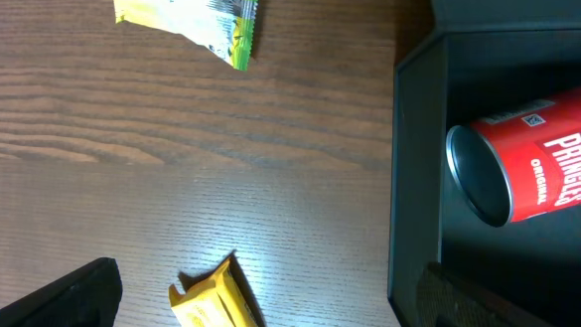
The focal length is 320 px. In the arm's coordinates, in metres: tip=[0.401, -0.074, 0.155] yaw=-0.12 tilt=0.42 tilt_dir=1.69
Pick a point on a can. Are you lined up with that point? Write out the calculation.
Can: at (513, 152)
Spot straight below the gripper: (285, 195)
Gap right in the image ~ 0.125 m
Gap up in the image ~ 0.037 m
Image right, in the arm's axes = (cos(yaw), sin(yaw)) = (cos(-0.12), sin(-0.12)) = (0.993, -0.120)
Image up, in the arm's axes = (-sin(yaw), cos(yaw)) = (0.120, 0.993)
Move = gap right * image right + gap up * image up = 0.125 * (0.993, -0.120) + 0.037 * (0.120, 0.993) = (0.129, 0.022) m
New position = tip + move = (0.401, -0.074) + (0.129, 0.022) = (0.530, -0.052) m
Length of the move = sqrt(0.129**2 + 0.022**2) = 0.131 m
Lined up (within 0.02 m)? 0.131 >= 0.02, so no
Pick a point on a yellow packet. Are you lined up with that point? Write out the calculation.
Yellow packet: at (211, 310)
Spot straight below the gripper: (285, 195)
Gap right in the image ~ -0.055 m
Gap up in the image ~ -0.087 m
Image right, in the arm's axes = (cos(yaw), sin(yaw)) = (cos(-0.12), sin(-0.12)) = (0.993, -0.120)
Image up, in the arm's axes = (-sin(yaw), cos(yaw)) = (0.120, 0.993)
Move = gap right * image right + gap up * image up = -0.055 * (0.993, -0.120) + (-0.087) * (0.120, 0.993) = (-0.065, -0.080) m
New position = tip + move = (0.401, -0.074) + (-0.065, -0.080) = (0.336, -0.154) m
Length of the move = sqrt((-0.065)**2 + (-0.080)**2) = 0.103 m
Lined up (within 0.02 m)? 0.103 >= 0.02, so no
